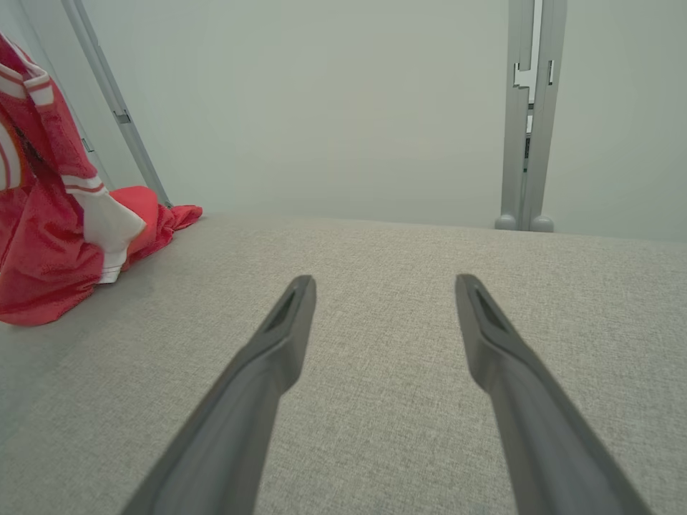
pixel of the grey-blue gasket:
Not in this picture
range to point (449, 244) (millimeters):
355
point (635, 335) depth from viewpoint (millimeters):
210
